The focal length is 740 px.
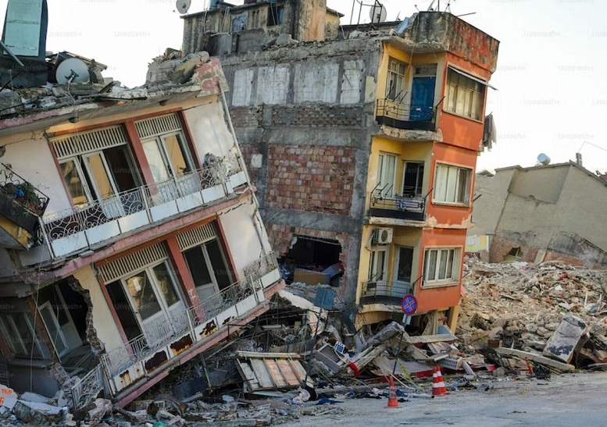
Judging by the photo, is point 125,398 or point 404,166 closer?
point 125,398

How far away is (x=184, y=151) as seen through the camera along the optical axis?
63.5 feet

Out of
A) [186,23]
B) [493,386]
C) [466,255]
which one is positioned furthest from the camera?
[466,255]

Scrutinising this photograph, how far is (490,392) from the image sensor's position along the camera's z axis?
1930cm

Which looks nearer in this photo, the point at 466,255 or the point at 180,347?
the point at 180,347

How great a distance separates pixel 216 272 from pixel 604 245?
28532 mm

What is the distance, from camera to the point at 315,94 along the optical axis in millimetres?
25641

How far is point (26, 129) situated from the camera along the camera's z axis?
15328 millimetres

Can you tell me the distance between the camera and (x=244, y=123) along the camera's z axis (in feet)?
89.8

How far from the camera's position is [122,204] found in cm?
1675

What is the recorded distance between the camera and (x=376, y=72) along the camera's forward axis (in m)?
24.4

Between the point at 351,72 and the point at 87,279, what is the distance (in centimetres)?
1220

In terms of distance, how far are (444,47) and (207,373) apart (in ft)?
44.6

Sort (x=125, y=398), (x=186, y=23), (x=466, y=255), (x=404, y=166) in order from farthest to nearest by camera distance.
(x=466, y=255) > (x=186, y=23) > (x=404, y=166) > (x=125, y=398)

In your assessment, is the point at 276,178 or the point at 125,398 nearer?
the point at 125,398

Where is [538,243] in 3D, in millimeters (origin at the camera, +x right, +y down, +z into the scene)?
(13449, 1698, 42531)

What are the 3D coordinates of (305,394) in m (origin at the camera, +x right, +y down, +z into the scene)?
(0.04, 4.33, 17.77)

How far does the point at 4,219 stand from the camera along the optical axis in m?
14.4

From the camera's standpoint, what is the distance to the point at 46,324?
664 inches

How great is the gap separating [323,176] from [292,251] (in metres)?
3.48

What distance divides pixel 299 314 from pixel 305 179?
530cm

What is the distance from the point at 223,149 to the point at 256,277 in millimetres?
3606

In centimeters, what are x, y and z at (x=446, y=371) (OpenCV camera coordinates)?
(433, 481, 2255)
